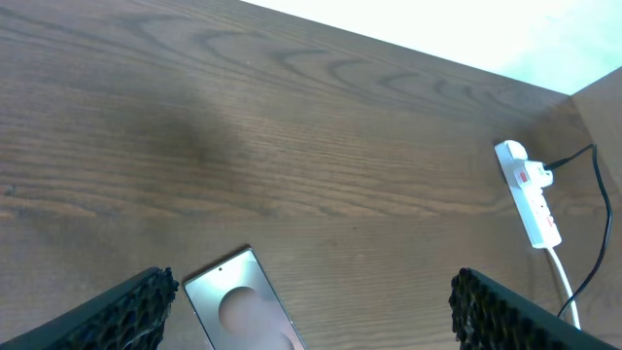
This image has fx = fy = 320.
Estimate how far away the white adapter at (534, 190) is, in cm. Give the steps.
Actual size ≈ 20.0 cm
Edge pixels: (515, 141), (555, 244)
Apparent size = √((555 − 515)² + (244 − 141)²) = 110 px
Distance = focal length × actual size / apparent size = 320 × 20.0 / 110 = 58.2 cm
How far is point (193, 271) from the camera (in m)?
0.32
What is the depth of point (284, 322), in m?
0.33
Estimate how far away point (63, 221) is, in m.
0.29
